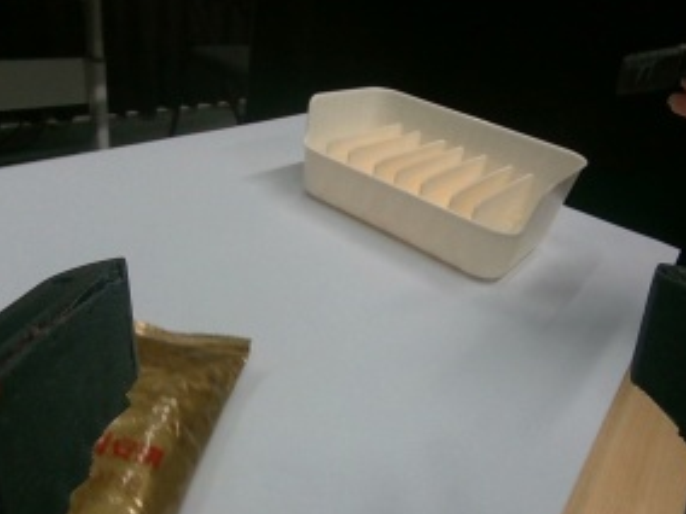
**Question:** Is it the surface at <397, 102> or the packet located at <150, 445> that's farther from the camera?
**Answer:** the surface at <397, 102>

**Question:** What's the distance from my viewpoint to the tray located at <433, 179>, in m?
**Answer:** about 0.444 meters

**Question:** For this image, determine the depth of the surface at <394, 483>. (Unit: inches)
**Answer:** about 9.9 inches

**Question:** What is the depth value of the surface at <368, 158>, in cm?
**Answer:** about 48.3 centimeters

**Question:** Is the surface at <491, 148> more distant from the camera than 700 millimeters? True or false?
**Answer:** false

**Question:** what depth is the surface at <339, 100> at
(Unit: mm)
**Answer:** about 520 millimeters

